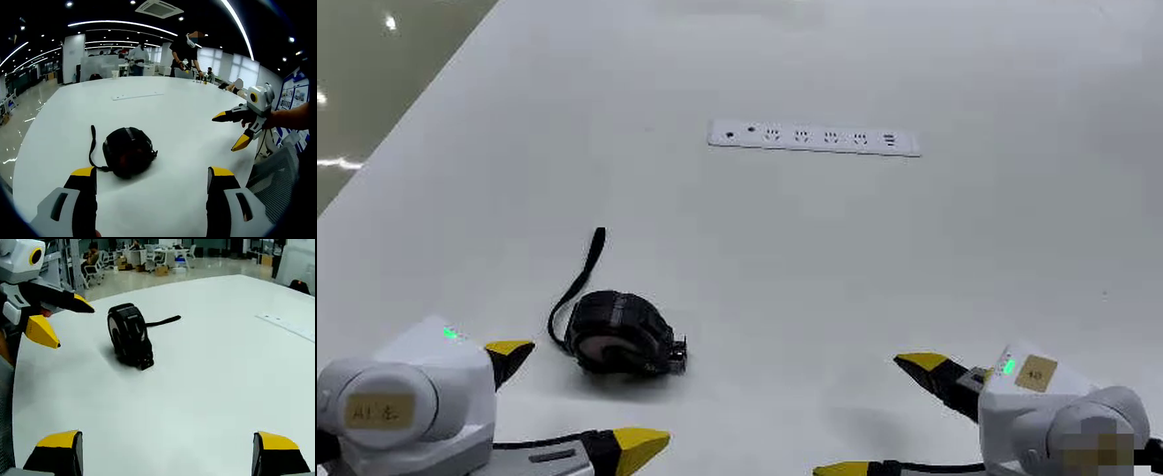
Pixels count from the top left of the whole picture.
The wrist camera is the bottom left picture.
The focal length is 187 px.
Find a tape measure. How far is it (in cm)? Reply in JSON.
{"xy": [130, 335], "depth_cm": 27.2}
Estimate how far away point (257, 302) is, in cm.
56.8
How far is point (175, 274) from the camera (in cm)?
425.9
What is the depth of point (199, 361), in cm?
29.9
